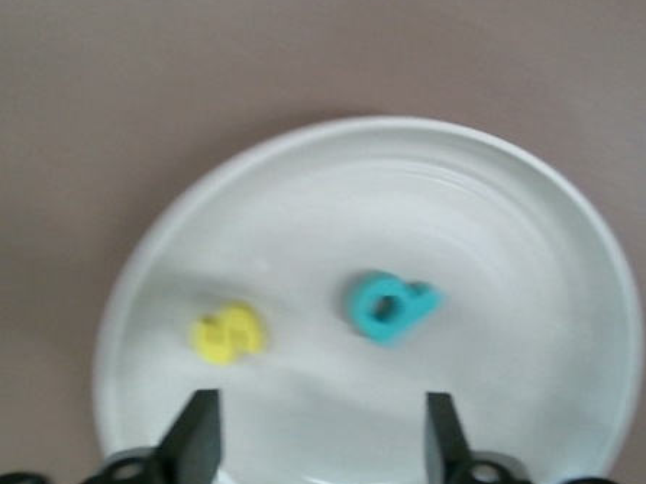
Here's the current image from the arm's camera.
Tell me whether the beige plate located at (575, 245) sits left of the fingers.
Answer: No.
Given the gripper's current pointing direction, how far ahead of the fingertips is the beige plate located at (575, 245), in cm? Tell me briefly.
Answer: Around 5.1 cm forward.
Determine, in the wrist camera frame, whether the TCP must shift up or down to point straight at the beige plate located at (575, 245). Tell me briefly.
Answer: Direction: up.
